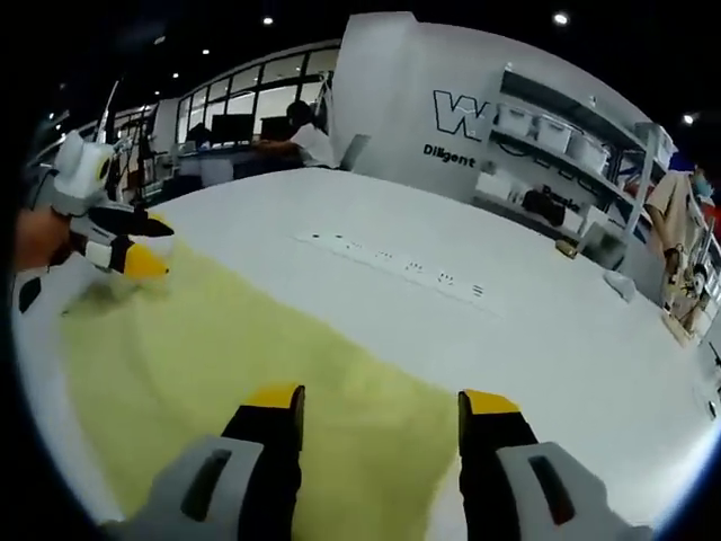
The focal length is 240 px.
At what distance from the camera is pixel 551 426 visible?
12.3 cm

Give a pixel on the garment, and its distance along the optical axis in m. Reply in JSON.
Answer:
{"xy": [237, 361], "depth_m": 0.136}

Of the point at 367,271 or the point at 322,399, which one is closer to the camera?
the point at 322,399

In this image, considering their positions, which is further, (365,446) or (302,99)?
(302,99)

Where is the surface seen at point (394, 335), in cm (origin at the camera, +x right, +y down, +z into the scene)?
(1.7, 4.3, 19.3)

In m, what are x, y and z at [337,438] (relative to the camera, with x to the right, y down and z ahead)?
(-0.020, 0.083, 0.107)

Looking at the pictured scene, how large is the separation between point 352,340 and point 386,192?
22.57 inches

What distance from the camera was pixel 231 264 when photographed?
0.237 meters

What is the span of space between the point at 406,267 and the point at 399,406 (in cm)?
18.7

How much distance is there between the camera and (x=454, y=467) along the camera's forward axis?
4.03 inches

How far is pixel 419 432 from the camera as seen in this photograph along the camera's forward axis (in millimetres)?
120

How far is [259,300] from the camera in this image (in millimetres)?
195

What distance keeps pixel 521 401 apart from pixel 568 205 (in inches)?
101.82

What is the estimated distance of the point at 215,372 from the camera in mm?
124

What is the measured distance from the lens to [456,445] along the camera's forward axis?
11.4cm

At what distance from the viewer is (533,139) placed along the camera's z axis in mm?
1249

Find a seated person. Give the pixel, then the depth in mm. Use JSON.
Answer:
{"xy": [306, 140], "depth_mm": 1624}

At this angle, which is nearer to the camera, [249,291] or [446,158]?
[249,291]

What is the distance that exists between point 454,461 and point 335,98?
8.873 ft
